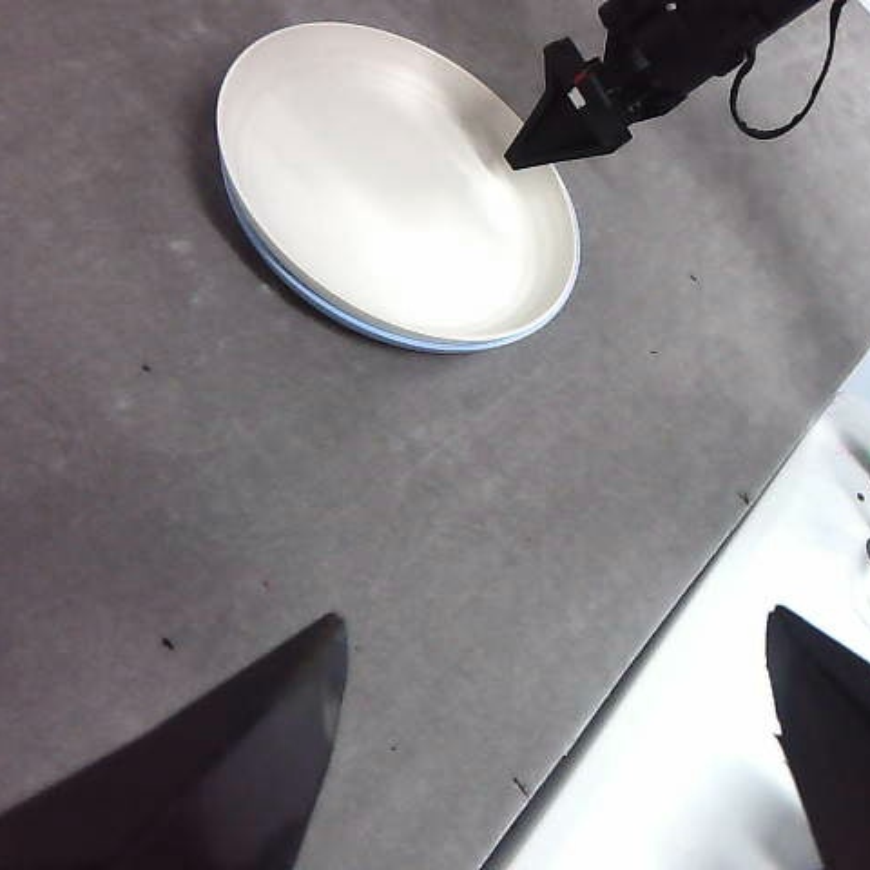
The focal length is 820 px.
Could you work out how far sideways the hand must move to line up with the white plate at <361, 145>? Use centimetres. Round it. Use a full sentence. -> Seen from the wrist camera, the white plate at <361, 145> is offset from the fingertips by 11 centimetres left.
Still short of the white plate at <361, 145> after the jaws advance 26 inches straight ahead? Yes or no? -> No.
